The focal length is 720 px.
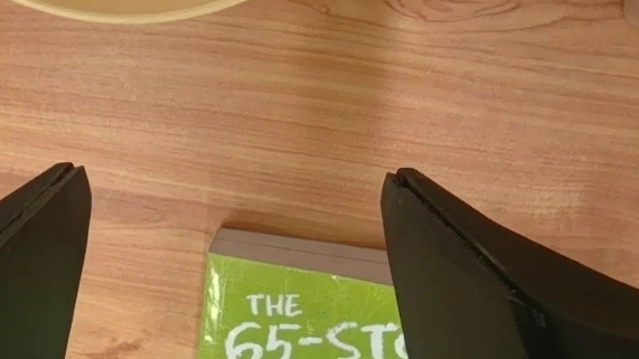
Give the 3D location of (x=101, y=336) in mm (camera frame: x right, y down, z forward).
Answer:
(-89, 63, 291)

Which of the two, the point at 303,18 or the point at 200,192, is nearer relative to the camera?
the point at 303,18

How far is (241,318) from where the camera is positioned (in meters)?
0.260

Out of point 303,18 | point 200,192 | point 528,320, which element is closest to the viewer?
point 528,320

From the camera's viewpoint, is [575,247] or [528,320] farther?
[575,247]

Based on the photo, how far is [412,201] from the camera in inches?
5.02

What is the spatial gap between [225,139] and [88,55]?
5.9 cm

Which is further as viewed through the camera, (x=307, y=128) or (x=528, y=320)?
(x=307, y=128)

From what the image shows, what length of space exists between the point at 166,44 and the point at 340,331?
11.8cm

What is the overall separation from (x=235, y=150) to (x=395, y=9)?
0.252ft

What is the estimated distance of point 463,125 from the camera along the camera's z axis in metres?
0.262

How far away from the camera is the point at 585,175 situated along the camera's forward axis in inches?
10.49

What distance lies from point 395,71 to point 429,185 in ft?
0.424

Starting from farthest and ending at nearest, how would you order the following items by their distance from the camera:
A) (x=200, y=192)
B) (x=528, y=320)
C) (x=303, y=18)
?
(x=200, y=192)
(x=303, y=18)
(x=528, y=320)

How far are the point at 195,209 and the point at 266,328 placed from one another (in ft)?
0.168

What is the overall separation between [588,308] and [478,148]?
0.613ft

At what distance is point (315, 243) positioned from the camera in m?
0.275

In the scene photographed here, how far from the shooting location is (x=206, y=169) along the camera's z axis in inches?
10.58

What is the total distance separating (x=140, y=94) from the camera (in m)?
0.260

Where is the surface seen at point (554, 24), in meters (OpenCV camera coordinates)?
(0.079, -0.053, 0.250)

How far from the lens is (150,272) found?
0.926ft

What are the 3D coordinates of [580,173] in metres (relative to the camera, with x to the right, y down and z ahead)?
(0.090, -0.003, 0.266)

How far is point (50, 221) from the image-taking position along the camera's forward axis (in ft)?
0.394
